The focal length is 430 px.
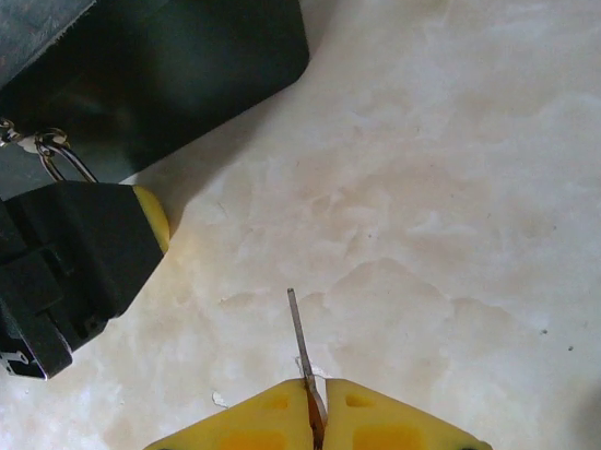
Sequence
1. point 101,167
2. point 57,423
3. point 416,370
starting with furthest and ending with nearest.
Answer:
point 57,423 > point 101,167 > point 416,370

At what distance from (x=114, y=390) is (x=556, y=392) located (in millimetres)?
220

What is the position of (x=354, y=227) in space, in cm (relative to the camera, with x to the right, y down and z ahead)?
(2.2, 0.1, 17.0)

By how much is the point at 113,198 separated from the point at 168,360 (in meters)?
0.088

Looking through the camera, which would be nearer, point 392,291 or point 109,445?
point 392,291

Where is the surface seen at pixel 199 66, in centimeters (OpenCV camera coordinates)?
(-4.0, -6.3, 17.2)

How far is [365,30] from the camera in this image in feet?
0.596

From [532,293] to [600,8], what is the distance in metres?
0.093

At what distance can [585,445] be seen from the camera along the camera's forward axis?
118 millimetres

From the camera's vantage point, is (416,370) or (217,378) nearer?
(416,370)

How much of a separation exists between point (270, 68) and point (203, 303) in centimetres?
11.4

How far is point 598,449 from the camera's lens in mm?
116

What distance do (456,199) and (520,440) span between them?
0.080 m

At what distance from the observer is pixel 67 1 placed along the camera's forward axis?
14.7 centimetres

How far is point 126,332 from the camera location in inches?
9.48

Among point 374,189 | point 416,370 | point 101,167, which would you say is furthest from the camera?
point 101,167

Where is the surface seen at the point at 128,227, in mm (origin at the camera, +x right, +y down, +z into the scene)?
(-77, 1, 193)

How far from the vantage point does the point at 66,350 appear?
0.152 m

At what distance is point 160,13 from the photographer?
5.67 inches

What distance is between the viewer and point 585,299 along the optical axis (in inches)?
4.85

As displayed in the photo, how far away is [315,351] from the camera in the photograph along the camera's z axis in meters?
0.172

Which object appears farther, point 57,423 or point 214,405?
point 57,423

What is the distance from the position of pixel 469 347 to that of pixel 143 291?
0.570 ft
